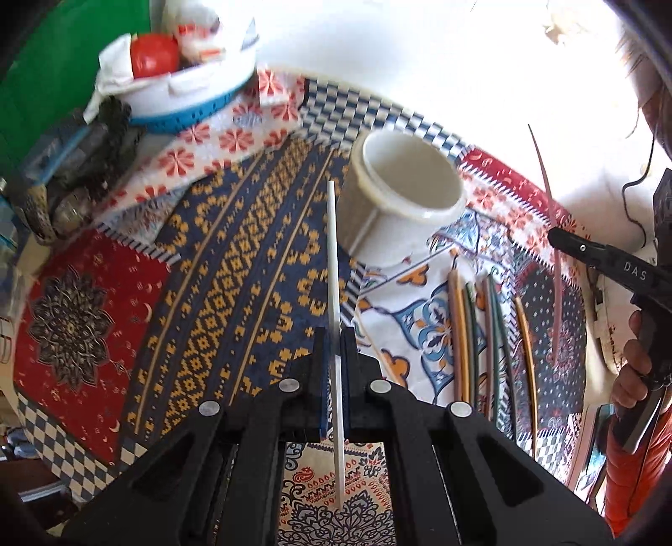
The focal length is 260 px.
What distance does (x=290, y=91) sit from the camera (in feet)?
1.00

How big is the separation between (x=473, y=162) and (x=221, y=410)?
0.41 metres

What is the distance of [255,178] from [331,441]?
0.25 meters

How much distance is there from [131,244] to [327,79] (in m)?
0.31

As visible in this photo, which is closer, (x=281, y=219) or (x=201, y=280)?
(x=201, y=280)

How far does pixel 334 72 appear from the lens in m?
0.28

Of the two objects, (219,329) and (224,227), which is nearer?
(219,329)

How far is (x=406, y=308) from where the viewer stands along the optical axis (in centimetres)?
23.0

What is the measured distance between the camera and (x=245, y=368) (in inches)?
7.09

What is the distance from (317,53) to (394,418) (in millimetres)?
385

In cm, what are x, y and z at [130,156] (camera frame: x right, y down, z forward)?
(-21.6, -11.9, 18.7)

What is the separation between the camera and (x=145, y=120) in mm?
183

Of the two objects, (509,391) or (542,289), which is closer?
(509,391)

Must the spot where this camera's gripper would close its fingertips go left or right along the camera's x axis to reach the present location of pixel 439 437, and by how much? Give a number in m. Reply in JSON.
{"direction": "right", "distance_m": 0.030}

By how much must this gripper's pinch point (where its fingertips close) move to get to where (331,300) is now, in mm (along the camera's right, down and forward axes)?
(-2, -20, -2)

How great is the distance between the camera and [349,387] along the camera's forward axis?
8.1cm

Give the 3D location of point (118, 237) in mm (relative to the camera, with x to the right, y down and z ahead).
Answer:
(-217, -33, 187)

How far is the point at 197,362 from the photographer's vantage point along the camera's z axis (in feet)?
0.56

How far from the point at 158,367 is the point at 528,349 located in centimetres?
39.0

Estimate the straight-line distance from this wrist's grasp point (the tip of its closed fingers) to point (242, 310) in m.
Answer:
0.10

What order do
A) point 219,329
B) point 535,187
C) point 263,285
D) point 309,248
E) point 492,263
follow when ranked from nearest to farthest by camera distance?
1. point 219,329
2. point 263,285
3. point 309,248
4. point 492,263
5. point 535,187

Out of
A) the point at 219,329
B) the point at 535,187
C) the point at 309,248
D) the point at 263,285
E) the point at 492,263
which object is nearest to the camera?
the point at 219,329

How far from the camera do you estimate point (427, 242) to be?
26.2 centimetres

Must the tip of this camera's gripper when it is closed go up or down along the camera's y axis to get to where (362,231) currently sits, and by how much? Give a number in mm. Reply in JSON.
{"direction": "up", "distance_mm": 64}

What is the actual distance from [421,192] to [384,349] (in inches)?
5.39

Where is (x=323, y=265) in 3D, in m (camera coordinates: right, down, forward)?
(-0.011, -0.004, 0.227)

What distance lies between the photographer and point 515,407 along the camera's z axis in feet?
0.70
